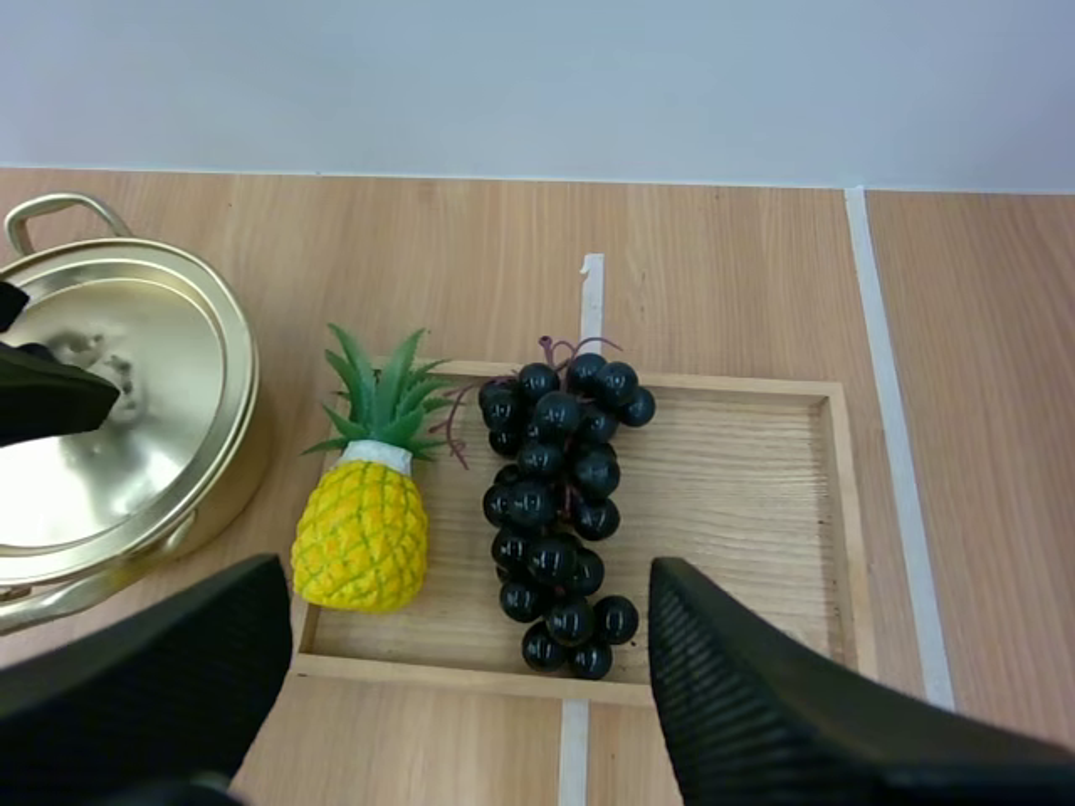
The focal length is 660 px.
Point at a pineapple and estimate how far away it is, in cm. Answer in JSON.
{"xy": [360, 546], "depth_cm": 26.6}
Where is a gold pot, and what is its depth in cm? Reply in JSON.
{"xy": [125, 496], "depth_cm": 27.3}
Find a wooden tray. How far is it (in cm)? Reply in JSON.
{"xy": [736, 487], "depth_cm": 32.9}
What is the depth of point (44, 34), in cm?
35.3
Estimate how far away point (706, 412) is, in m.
0.346
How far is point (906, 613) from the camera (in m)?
0.308
